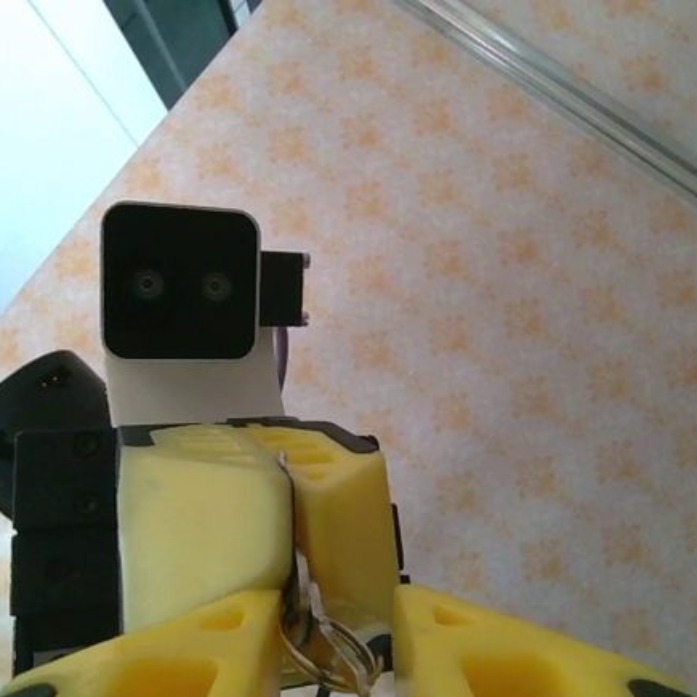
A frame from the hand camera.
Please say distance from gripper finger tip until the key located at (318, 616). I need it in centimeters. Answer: ~0.6cm.
